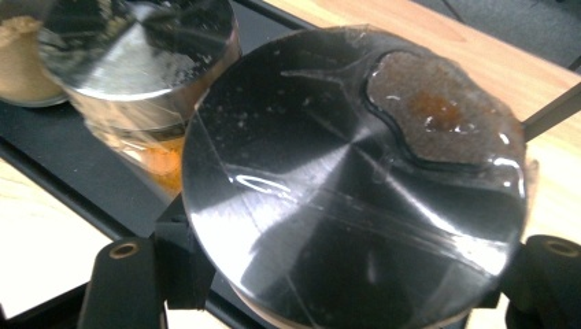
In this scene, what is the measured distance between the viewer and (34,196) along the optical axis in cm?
23.0

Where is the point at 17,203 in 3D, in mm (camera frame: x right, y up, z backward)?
(-209, -30, -227)

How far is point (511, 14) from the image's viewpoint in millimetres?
1577

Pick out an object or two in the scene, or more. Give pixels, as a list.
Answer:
- shiny metal lid (356, 199)

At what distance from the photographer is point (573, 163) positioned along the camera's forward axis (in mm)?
258

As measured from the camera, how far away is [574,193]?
0.809ft

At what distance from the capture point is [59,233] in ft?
0.726

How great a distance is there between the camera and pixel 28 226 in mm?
222

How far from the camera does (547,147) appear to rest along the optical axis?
0.873ft

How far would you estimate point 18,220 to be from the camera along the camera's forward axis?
22.3 cm

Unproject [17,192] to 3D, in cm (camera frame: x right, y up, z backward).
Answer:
(-21.2, -2.2, -23.0)
